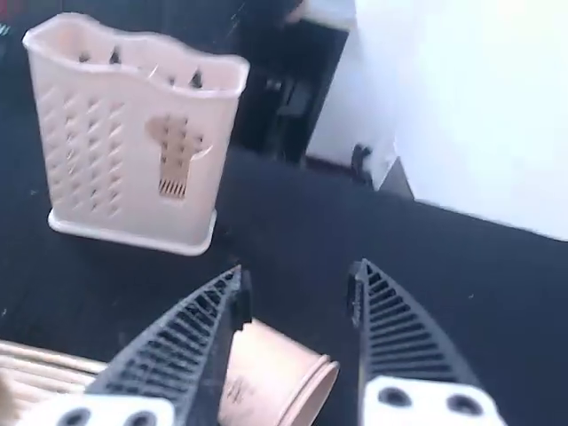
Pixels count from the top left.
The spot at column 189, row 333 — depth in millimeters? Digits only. 96
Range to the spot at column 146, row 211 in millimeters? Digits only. 340
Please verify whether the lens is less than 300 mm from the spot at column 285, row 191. no
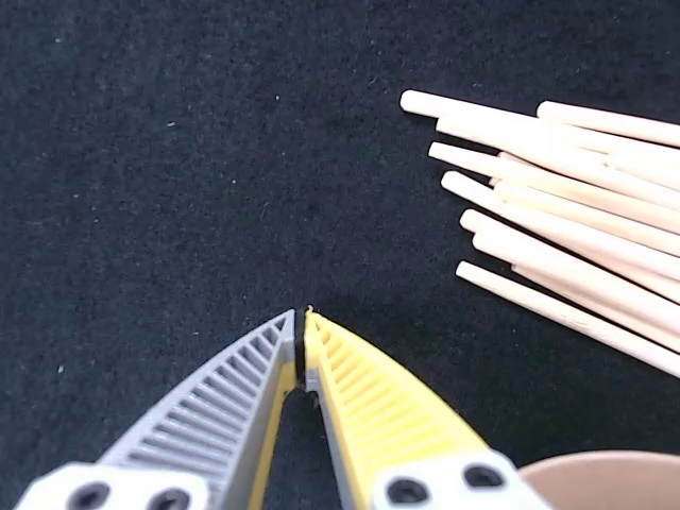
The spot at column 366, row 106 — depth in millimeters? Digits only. 138
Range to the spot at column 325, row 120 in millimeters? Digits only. 137
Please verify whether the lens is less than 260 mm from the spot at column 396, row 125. yes
